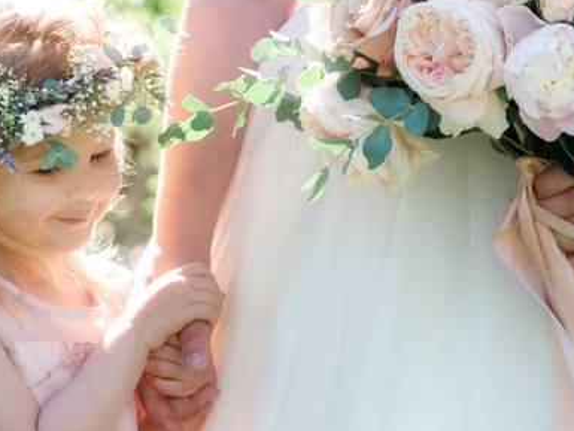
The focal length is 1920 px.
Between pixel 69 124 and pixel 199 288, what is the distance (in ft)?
1.03

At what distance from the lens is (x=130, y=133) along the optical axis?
28.3ft

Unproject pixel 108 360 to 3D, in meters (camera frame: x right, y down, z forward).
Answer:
(-0.26, 0.21, 2.84)

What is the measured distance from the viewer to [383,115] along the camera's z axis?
239 cm

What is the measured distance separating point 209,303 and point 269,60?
1.27 ft

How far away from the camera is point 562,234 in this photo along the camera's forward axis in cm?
254

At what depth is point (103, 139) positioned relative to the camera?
2.94m

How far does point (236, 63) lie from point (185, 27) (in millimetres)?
105

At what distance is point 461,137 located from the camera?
2783 mm

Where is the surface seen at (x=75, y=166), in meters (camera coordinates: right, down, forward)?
(-0.32, -0.07, 2.92)

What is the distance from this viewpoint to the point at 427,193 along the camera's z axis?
2809mm

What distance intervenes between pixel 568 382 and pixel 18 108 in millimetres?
894

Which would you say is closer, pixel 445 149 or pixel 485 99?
pixel 485 99

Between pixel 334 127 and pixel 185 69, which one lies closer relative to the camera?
pixel 334 127

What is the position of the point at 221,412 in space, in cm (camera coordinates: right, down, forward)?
(-10, 30, 296)

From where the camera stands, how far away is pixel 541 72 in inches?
89.3

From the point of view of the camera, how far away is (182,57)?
2995 millimetres

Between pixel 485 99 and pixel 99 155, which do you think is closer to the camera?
pixel 485 99

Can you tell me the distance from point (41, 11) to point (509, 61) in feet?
3.05

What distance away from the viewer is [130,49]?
2971 mm

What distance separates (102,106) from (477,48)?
79cm
